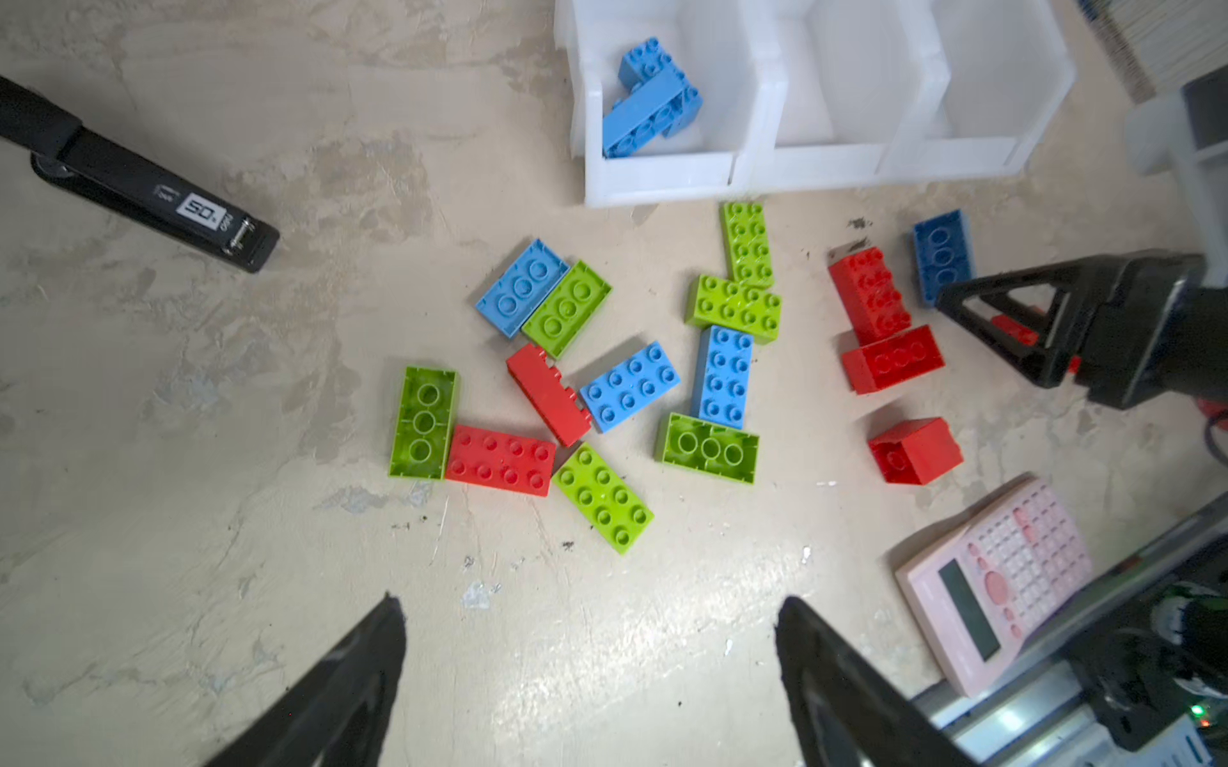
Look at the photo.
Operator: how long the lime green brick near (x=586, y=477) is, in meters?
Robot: about 0.063 meters
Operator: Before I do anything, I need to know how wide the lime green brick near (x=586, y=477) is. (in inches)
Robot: about 1.2 inches
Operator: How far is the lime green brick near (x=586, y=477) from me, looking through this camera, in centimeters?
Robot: about 27.3 centimeters
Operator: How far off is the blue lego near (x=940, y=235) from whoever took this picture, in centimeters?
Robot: about 34.2 centimeters
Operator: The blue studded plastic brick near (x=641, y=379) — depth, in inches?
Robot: about 11.4 inches
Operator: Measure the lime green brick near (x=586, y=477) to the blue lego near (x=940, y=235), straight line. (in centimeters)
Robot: about 33.5 centimeters
